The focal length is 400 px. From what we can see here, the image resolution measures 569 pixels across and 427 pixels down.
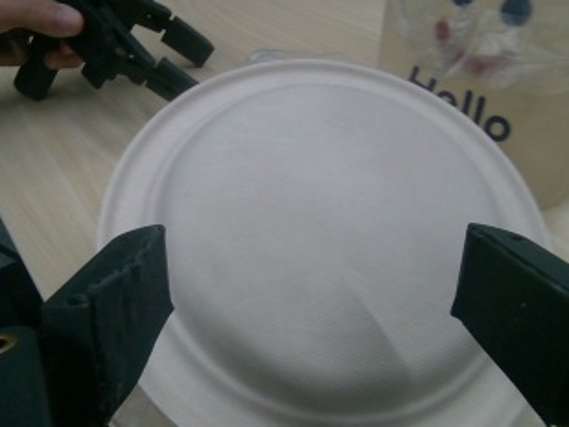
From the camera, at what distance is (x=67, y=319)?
61 mm

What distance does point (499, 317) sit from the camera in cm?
8.4

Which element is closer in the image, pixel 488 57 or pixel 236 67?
pixel 488 57

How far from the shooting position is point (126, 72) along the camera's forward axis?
26.0 centimetres

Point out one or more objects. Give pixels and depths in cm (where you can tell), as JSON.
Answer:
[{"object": "plate", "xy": [319, 225]}, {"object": "bin", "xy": [551, 80], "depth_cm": 18.5}]

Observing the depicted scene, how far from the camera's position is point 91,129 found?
0.965 feet

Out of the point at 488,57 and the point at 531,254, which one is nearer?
the point at 531,254

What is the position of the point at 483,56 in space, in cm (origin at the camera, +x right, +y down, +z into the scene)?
(10.0, -7.9, 20.2)

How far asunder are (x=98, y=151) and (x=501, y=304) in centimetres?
26.9

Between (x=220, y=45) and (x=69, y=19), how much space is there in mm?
164

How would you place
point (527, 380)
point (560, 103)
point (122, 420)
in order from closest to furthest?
point (527, 380) < point (122, 420) < point (560, 103)

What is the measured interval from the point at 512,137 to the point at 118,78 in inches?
11.86

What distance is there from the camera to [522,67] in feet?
0.626

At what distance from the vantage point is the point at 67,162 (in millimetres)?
271

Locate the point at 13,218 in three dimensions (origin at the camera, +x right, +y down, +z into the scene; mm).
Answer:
(-165, 3, 239)

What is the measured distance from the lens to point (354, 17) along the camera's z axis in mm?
416

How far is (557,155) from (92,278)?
22.6cm

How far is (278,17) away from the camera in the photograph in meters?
0.417
